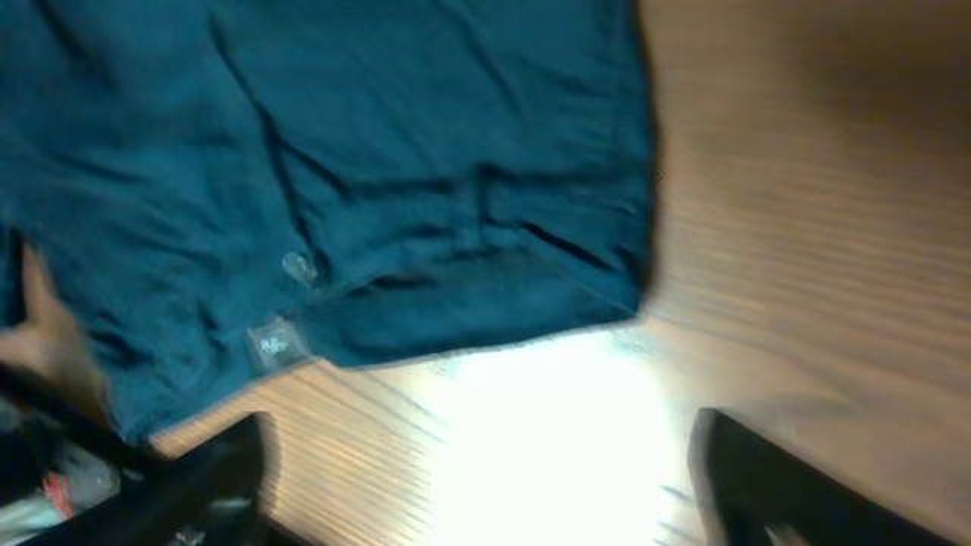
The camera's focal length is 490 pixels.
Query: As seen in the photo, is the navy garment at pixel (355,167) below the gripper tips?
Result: No.
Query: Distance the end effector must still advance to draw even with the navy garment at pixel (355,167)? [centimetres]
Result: That'd be 20 cm.
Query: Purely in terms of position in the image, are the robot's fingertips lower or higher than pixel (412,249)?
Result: In the image, the robot's fingertips appear lower than pixel (412,249).
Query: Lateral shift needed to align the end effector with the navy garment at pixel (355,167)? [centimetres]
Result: I'd say 7 cm to the left.
